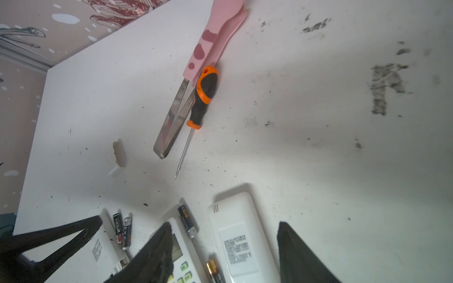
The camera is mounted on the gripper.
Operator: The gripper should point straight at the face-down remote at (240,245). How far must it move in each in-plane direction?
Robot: 1.6 centimetres right; 7.5 centimetres down.
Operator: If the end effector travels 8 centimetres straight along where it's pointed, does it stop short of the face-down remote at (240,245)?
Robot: No.
